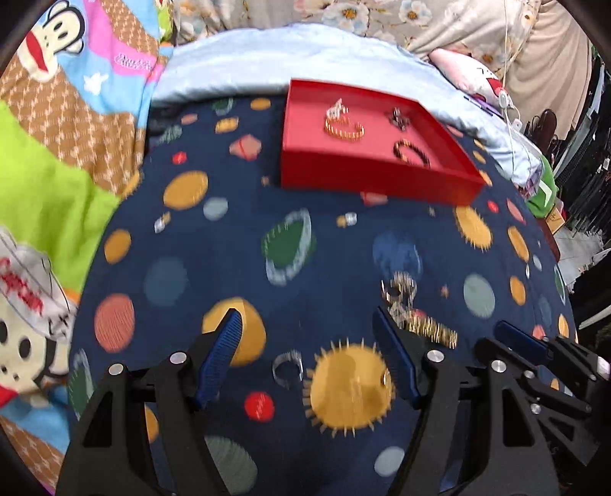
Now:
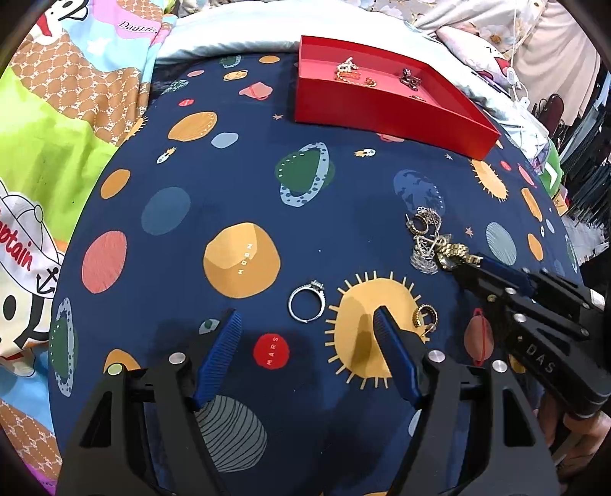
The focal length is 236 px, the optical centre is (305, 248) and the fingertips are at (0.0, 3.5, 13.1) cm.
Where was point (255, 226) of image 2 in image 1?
[244, 301]
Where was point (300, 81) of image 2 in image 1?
[284, 153]
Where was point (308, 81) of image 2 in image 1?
[292, 154]
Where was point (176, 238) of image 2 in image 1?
[176, 310]
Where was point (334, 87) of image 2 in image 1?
[317, 157]
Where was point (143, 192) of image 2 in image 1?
[144, 259]
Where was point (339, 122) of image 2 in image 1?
[323, 187]
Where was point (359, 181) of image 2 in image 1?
[339, 253]
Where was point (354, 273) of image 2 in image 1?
[329, 340]
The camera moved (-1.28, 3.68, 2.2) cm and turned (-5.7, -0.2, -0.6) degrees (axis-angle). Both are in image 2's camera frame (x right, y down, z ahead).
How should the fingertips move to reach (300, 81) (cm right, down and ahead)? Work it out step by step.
Same point in image 1: (284, 153)
Lens distortion: too large to triangulate
Depth by eye ≈ 16.1 cm
Right of the camera ≈ -0.4 cm
Down from the camera ≈ -14.0 cm
Offset = (right, down, depth) − fingertips = (-0.4, -14.0, 16.1) − (0.0, 3.5, 13.1) = (-0.4, -17.5, 3.0) cm
Between the fingers? no
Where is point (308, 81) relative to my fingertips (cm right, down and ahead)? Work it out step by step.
Same point in image 1: (292, 154)
Lens distortion: too large to triangulate
Depth by eye ≈ 16.1 cm
Right of the camera ≈ 0.3 cm
Down from the camera ≈ -14.0 cm
Offset = (right, down, depth) − fingertips = (0.3, -14.0, 16.1) − (0.0, 3.5, 13.1) = (0.3, -17.5, 3.0) cm
Between the fingers? no
